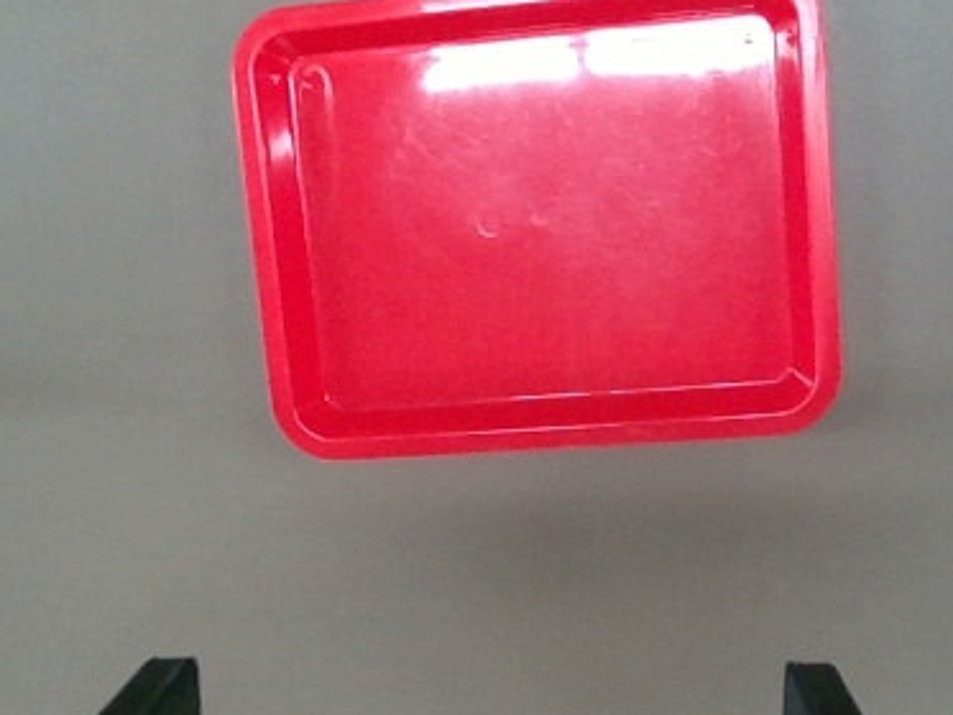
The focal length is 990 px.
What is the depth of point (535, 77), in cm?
57.6
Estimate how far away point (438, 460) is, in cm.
61.5
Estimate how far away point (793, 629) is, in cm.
60.8
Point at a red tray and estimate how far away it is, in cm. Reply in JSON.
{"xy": [540, 197], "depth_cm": 58.6}
